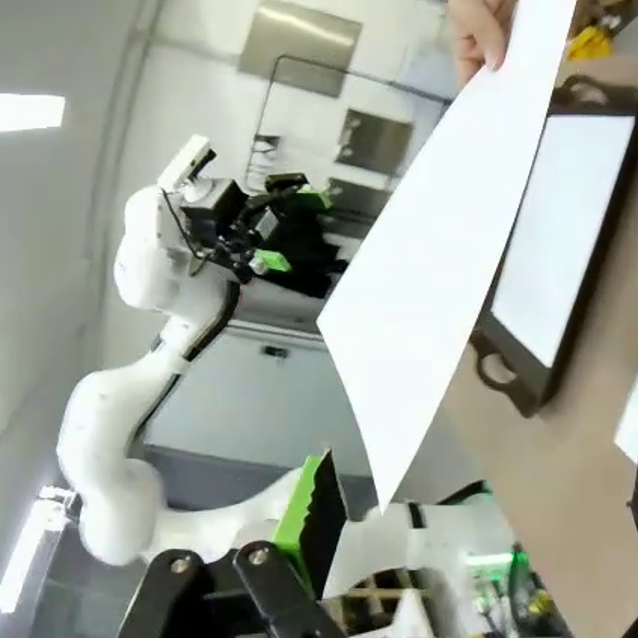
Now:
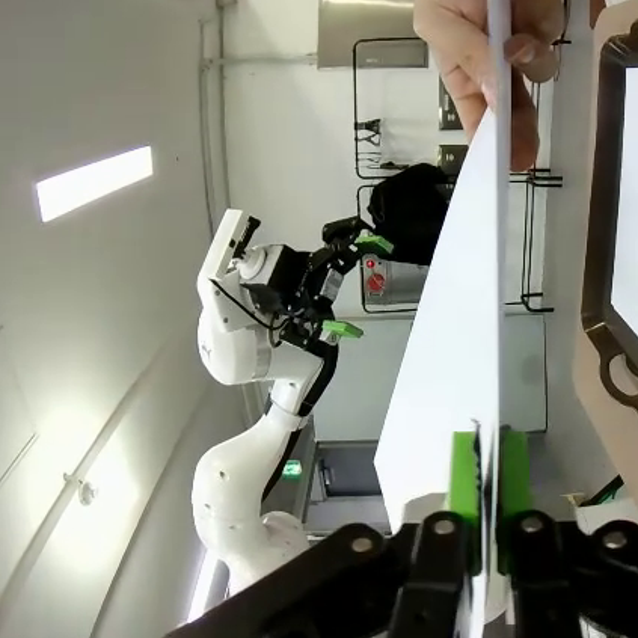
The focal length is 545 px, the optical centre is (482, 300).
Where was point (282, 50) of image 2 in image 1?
[211, 44]
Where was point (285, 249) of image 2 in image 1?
[233, 184]
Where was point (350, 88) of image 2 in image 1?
[262, 99]
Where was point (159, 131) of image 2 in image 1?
[75, 86]
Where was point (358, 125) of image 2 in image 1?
[258, 137]
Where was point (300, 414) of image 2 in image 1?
[187, 357]
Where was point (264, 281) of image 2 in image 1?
[208, 205]
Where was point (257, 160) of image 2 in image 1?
[154, 145]
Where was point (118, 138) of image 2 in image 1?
[39, 81]
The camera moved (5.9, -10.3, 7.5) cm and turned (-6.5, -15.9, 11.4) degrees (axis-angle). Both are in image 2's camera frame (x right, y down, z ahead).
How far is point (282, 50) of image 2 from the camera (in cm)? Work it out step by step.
Match in image 1: (211, 44)
Lens distortion: too large to triangulate
Depth by eye ≈ 349.9 cm
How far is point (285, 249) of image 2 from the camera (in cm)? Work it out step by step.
Match in image 1: (233, 184)
Lens distortion: too large to triangulate
Depth by eye ≈ 55.2 cm
